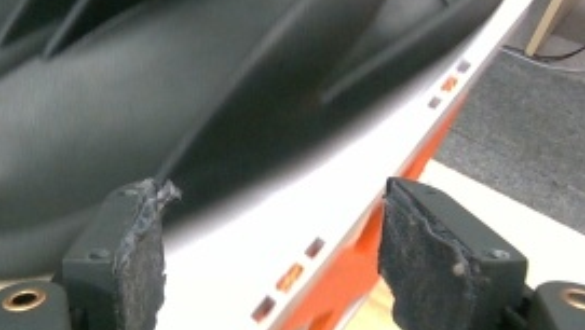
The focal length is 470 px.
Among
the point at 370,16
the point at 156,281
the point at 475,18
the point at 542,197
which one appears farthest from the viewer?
the point at 542,197

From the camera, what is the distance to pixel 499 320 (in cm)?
7.6

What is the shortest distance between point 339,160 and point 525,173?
118.7cm

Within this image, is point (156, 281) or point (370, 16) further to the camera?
point (370, 16)

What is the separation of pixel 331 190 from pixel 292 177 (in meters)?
0.014

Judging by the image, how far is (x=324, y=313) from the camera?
0.225 meters

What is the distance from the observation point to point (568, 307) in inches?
2.68

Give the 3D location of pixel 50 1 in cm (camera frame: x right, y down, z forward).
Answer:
(-9.9, -6.7, 18.3)

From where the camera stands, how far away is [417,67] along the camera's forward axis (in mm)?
199

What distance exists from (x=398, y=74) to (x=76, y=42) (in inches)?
5.13

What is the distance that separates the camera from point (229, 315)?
0.442 ft

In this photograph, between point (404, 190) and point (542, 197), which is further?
point (542, 197)

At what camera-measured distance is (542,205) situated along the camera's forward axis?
1169 mm

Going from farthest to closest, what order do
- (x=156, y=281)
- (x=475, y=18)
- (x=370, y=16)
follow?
(x=475, y=18) > (x=370, y=16) > (x=156, y=281)

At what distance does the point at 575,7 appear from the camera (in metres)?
1.687

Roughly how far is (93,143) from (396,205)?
115 mm

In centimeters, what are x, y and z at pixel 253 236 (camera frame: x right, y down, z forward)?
(-1.3, 2.4, 15.3)

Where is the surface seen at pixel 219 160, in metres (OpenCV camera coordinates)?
(-0.026, -0.001, 0.164)

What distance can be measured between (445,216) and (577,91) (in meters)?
1.543

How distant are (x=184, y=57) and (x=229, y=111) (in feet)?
0.134

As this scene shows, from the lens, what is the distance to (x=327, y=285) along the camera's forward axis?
0.622 feet

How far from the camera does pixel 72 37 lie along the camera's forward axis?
0.183 m

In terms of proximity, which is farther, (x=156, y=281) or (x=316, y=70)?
(x=316, y=70)
